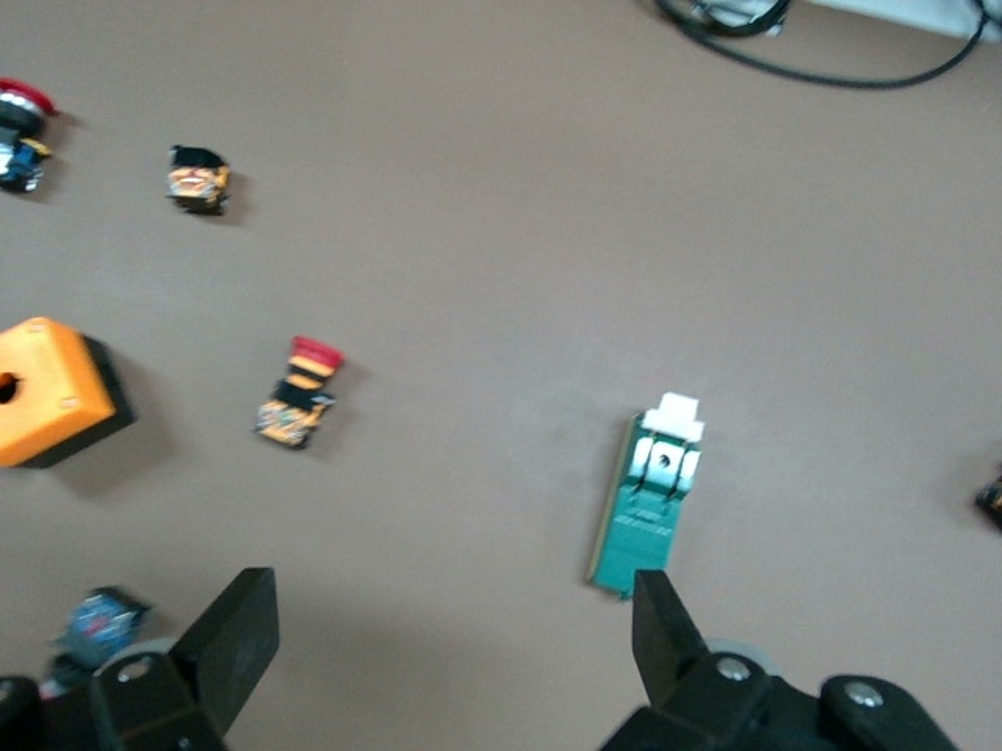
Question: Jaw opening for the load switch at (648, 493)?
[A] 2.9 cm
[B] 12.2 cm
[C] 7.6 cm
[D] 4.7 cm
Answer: D

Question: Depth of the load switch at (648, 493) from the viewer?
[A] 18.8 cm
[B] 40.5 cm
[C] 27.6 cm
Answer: B

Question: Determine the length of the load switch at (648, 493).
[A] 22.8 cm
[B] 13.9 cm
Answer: B

